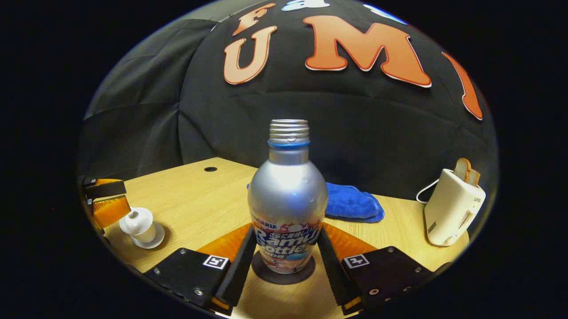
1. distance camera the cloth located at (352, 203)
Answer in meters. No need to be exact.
I'd say 0.26m.
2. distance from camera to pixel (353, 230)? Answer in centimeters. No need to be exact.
Estimated at 23cm.
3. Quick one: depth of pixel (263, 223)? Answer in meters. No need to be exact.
I'd estimate 0.09m.
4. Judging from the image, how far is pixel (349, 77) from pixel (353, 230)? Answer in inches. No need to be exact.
16in
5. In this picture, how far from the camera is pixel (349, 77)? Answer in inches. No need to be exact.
Depth: 11in.
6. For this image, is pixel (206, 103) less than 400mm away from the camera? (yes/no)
no
